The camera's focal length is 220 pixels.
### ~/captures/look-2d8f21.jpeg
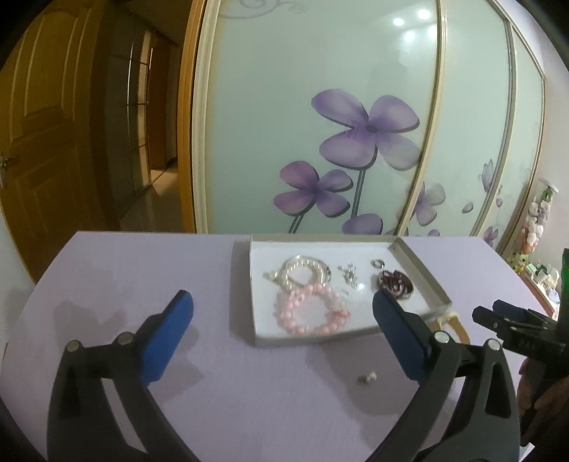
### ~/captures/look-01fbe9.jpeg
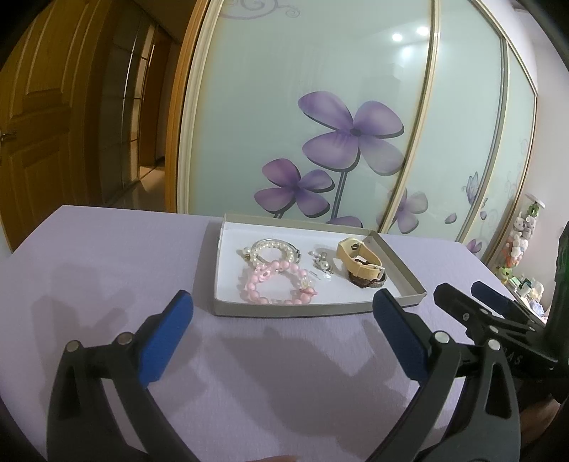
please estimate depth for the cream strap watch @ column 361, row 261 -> 0.324 m
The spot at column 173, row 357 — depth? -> 0.156 m
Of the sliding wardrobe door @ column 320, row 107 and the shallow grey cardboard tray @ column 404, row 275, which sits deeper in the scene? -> the sliding wardrobe door
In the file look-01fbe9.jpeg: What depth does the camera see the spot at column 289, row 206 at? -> 0.776 m
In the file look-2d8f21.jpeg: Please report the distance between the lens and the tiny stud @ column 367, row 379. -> 0.181 m
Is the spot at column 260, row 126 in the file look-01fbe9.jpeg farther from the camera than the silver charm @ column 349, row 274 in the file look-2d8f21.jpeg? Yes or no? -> yes
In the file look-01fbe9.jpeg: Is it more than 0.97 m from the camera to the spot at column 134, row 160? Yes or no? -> yes
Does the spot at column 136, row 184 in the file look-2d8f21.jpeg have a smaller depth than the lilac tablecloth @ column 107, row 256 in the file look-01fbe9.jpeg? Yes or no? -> no
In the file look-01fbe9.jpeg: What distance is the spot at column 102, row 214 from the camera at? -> 0.307 m
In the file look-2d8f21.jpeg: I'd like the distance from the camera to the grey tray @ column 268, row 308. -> 0.260 m
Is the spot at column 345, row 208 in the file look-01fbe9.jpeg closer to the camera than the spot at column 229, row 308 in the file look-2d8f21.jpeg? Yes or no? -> no
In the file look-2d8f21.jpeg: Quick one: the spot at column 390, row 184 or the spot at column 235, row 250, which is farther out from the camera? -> the spot at column 390, row 184
